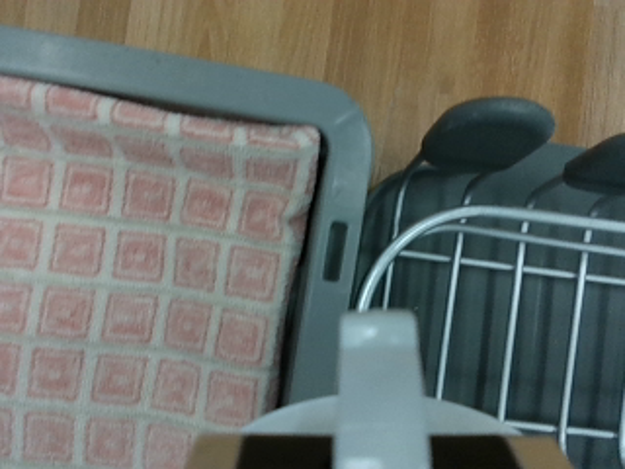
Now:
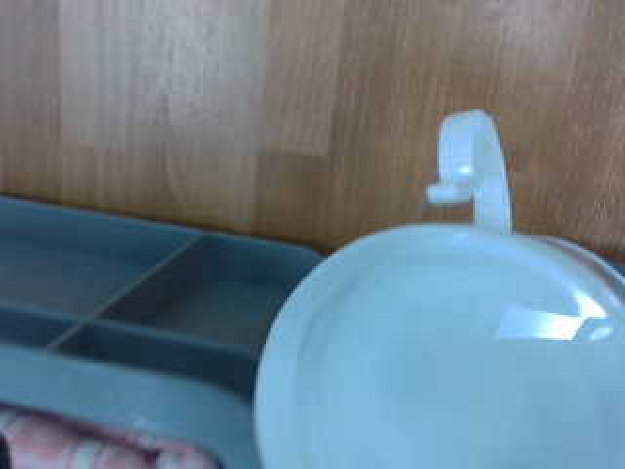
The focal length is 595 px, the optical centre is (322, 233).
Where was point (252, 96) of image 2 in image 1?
[270, 39]
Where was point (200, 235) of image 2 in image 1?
hidden
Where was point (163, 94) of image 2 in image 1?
[204, 36]
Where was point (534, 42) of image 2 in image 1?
[451, 12]
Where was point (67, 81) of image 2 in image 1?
[130, 24]
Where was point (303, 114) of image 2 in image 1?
[305, 52]
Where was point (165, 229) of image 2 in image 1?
hidden
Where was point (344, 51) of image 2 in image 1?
[334, 12]
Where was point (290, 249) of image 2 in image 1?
hidden
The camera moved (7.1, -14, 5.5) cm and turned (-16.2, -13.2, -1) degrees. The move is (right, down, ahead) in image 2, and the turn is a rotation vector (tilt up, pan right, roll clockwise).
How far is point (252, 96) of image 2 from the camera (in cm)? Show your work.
Same point in image 1: (270, 39)
Lens distortion: small
Corrected for the turn = (270, 39) rotated by (16.2, 13.2, 1) degrees = (417, -175)
Parallax in y = -175 - 96 = -271 px
Pixels from centre = -175 - 233 = -408 px
Depth = (focal length * move down - pixels from centre * move ahead) / parallax = (595 * (-14) - (-408) * 5.5) / (-271) = (-8330 - (-2244)) / (-271) = -6086 / (-271) = 22.5 cm
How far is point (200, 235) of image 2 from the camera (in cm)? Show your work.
Same point in image 1: hidden, so can't triangulate
Depth ≈ 22.7 cm
